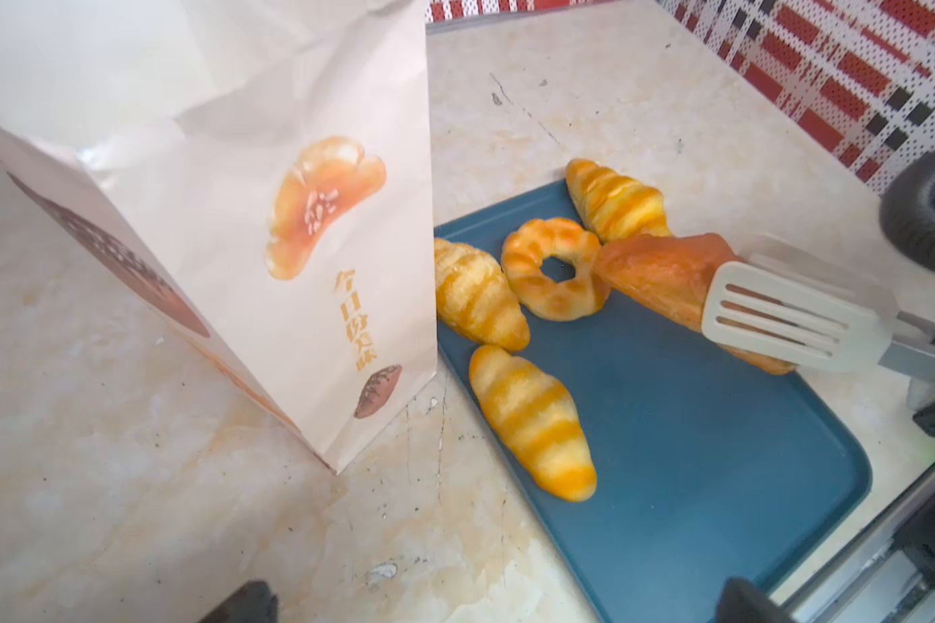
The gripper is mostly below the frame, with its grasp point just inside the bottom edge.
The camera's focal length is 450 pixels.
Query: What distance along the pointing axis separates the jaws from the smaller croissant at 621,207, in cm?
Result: 37 centimeters
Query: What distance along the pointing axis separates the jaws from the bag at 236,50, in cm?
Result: 26 centimeters
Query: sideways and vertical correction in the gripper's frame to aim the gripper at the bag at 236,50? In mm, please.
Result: left 151 millimeters / up 116 millimeters
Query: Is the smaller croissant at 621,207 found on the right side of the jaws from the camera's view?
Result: yes
